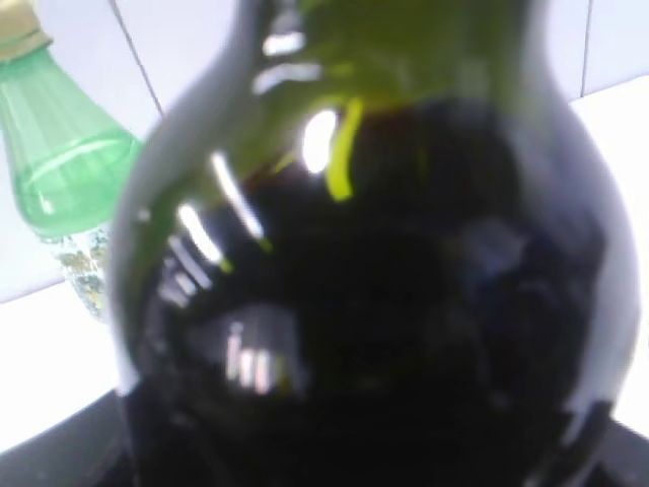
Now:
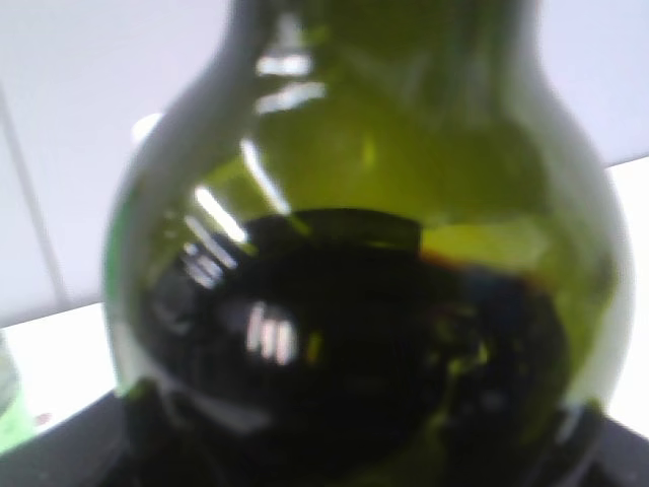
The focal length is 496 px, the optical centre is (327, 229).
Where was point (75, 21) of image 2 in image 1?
out of view
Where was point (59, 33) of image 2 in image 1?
out of view
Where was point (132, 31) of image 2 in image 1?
out of view
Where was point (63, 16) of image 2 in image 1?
out of view
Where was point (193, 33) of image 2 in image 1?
out of view
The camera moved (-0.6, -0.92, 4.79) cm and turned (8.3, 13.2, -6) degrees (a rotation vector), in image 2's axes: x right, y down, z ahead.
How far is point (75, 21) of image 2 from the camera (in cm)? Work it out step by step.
In image 1: out of view, so can't triangulate
Depth ≈ 33.5 cm
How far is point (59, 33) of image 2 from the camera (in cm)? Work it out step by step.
In image 1: out of view, so can't triangulate
Depth ≈ 33.3 cm
